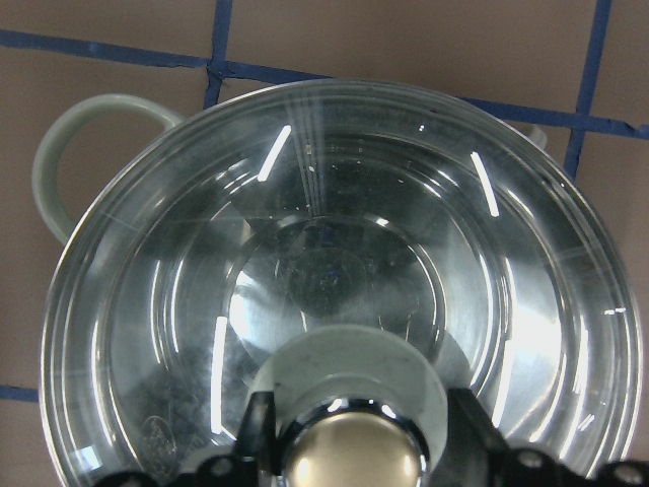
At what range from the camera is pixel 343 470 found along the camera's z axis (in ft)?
0.423

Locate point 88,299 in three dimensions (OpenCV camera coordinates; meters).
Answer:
(-0.092, 0.021, 0.182)

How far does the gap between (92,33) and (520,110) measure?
0.273 metres

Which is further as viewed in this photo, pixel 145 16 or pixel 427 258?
pixel 145 16

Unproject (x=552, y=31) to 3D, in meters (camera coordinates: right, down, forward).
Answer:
(0.143, -0.134, 0.296)

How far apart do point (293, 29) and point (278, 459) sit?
251 mm

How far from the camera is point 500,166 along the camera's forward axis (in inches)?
7.19

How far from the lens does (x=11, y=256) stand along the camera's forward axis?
310mm

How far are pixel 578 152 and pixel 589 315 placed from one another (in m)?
0.160

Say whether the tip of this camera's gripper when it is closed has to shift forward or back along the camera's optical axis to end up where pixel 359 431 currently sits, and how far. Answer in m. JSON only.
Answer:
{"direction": "back", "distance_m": 0.030}

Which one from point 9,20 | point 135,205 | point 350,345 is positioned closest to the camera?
point 350,345

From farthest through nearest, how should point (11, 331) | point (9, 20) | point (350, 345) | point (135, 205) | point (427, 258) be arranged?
point (11, 331), point (9, 20), point (427, 258), point (135, 205), point (350, 345)

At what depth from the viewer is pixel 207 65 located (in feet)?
0.969

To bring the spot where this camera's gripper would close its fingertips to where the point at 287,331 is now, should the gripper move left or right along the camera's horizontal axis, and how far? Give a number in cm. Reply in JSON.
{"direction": "left", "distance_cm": 3.1}

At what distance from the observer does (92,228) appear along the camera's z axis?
0.574 ft

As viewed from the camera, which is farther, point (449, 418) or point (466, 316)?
point (466, 316)

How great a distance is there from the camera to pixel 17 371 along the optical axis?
1.056ft

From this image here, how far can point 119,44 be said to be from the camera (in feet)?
0.956

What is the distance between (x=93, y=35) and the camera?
0.951 feet

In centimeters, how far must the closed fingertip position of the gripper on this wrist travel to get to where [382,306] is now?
7.7

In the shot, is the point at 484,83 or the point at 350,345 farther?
the point at 484,83

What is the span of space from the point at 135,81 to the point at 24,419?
244mm

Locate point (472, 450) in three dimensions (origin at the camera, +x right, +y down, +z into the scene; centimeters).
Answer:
(4.0, 5.6, 12.9)

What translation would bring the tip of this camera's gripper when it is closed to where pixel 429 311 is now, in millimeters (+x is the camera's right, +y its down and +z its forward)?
(39, -25, 72)

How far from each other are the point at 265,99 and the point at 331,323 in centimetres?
11.0

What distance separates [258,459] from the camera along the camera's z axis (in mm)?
118

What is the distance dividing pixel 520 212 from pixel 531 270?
2.7 cm
